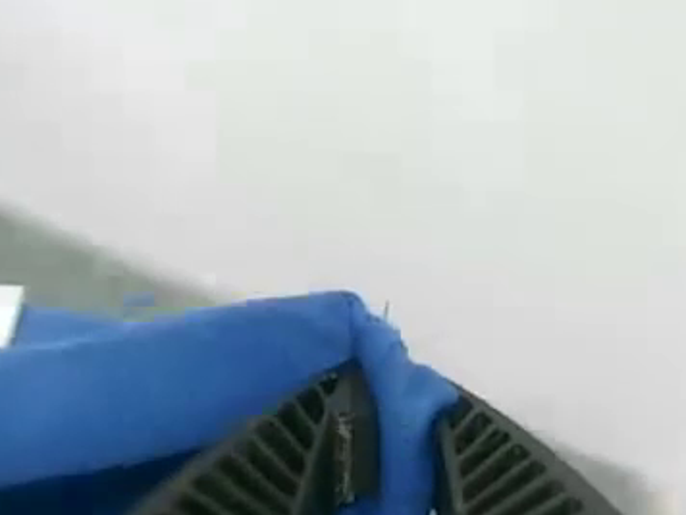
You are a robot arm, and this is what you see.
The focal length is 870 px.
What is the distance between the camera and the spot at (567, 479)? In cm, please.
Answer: 10.1 centimeters
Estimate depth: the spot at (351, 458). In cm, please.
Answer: 11.9 centimeters
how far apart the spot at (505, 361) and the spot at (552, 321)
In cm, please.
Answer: 5.3 centimeters
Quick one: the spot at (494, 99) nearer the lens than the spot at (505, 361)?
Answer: Yes
